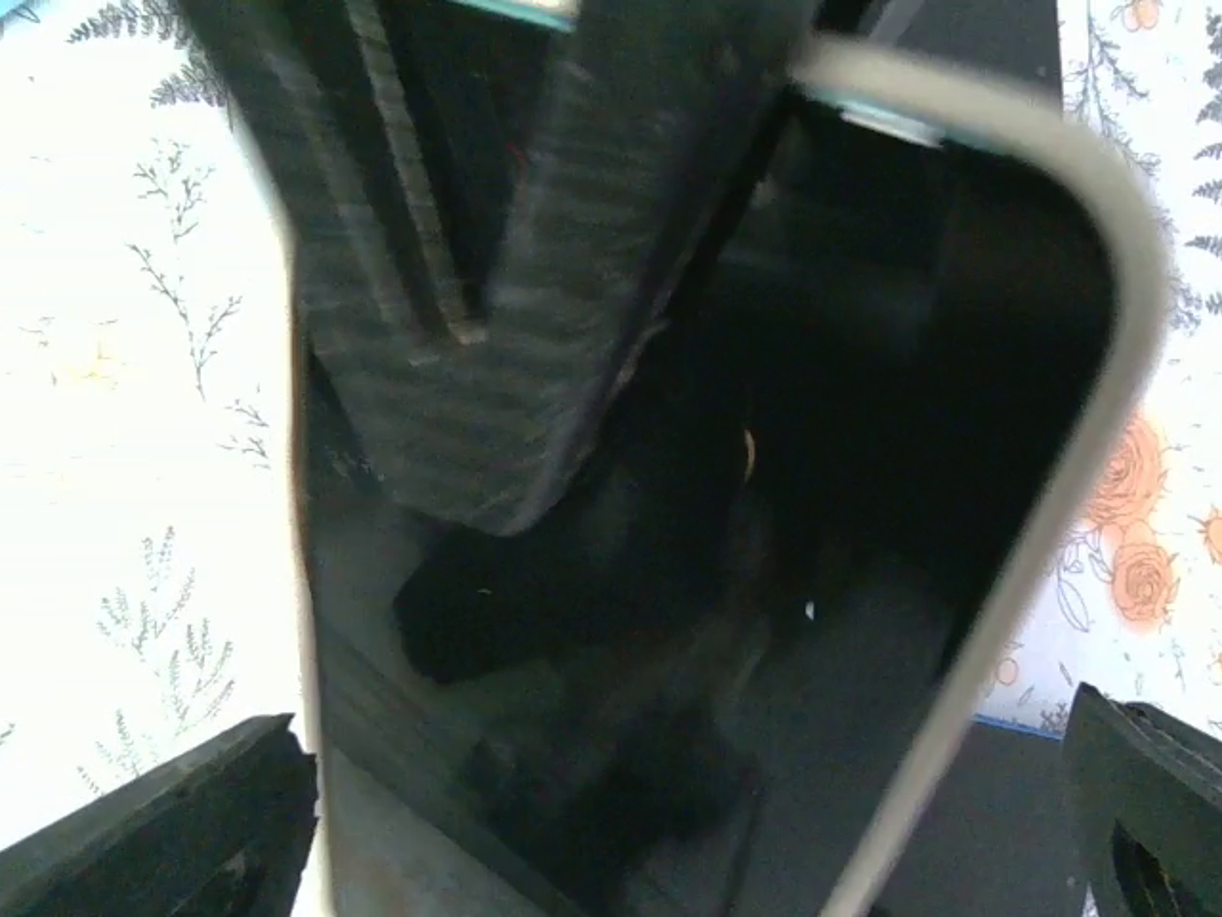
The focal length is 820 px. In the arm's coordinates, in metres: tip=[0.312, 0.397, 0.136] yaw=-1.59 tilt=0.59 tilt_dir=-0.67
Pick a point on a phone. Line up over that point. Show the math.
Phone: pixel (944, 319)
Going straight down, the gripper lands at: (531, 609)
Gap right in the image ≈ 0.005 m
Gap up in the image ≈ 0.044 m
Image right, in the arm's axes = (cos(yaw), sin(yaw)) = (cos(-1.59), sin(-1.59)) = (-0.019, -1.000)
Image up, in the arm's axes = (-sin(yaw), cos(yaw)) = (1.000, -0.019)
Move = gap right × image right + gap up × image up = 0.005 × (-0.019, -1.000) + 0.044 × (1.000, -0.019) = (0.044, -0.006) m
Target = tip + move = (0.312, 0.397) + (0.044, -0.006) = (0.356, 0.391) m
Distance to move = √(0.044² + (-0.006)²) = 0.044 m
Lined up to begin with (within 0.02 m)? 0.044 ≥ 0.02, so no
